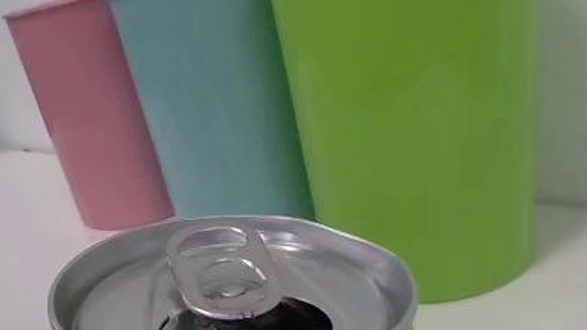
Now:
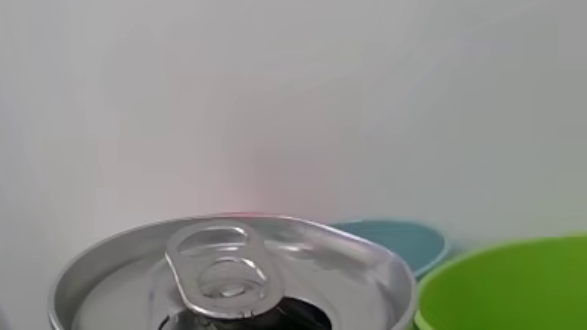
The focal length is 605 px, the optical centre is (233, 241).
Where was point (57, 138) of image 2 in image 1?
out of view
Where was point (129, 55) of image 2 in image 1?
out of view
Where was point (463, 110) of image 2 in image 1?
out of view
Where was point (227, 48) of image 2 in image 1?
out of view
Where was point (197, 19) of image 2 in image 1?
out of view
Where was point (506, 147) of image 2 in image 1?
out of view
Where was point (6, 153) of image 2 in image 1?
out of view
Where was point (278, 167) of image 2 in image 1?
out of view
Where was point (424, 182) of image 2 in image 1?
out of view
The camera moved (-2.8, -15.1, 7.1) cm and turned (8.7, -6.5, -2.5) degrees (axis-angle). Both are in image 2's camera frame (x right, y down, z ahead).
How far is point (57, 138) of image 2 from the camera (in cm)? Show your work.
Same point in image 1: out of view, so can't triangulate
Estimated depth ≈ 90.4 cm
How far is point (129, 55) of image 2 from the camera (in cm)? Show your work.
Same point in image 1: out of view, so can't triangulate
Estimated depth ≈ 68.8 cm
